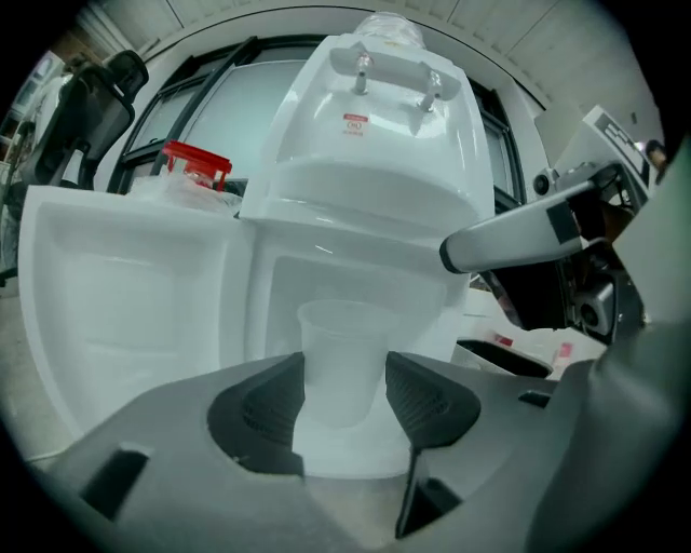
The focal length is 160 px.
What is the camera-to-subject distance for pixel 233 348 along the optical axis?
0.165 meters

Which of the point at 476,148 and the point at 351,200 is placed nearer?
the point at 351,200

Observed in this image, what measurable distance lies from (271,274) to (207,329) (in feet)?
0.335

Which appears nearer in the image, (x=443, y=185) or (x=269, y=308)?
(x=443, y=185)

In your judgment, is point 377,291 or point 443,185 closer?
point 443,185

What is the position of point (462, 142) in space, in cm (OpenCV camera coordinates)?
(17.1, -19.7, 16.9)

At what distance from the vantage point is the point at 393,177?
0.120 metres

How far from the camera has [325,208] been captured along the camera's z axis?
146mm

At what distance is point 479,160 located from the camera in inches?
6.33

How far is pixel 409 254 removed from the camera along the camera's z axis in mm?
185

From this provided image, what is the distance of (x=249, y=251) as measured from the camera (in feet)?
0.546

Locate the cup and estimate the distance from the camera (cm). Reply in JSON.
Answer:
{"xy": [343, 351], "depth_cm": 7.9}

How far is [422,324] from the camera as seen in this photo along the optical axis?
8.18 inches

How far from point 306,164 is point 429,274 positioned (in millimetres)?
186

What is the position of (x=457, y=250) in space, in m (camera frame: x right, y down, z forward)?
(0.063, -0.015, 0.083)

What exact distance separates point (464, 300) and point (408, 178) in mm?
188

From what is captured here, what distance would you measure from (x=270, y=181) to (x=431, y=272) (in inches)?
8.45

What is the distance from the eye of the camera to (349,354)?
0.080 metres
